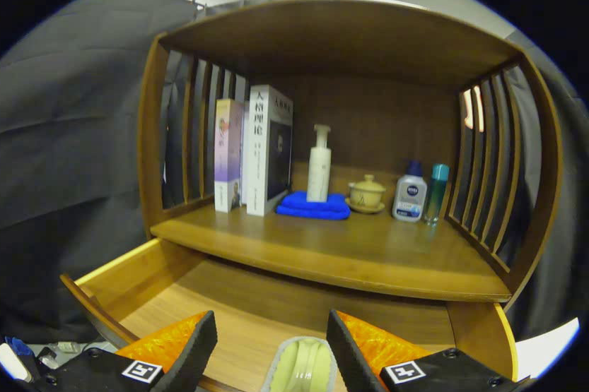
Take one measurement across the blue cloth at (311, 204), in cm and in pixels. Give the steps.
True size ≈ 12.6 cm
Endpoints: (280, 203), (349, 207)
Size in the image = √((349 - 280)² + (207 - 203)²) = 69 px
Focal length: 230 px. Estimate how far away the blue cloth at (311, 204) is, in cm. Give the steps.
Depth = focal length × true size / size in the image = 230 × 12.6 / 69 = 42.0 cm
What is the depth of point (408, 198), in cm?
40.5
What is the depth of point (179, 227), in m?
0.35
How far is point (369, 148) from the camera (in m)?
0.49
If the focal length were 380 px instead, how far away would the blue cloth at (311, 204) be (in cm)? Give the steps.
Depth = focal length × true size / size in the image = 380 × 12.6 / 69 = 69.4 cm
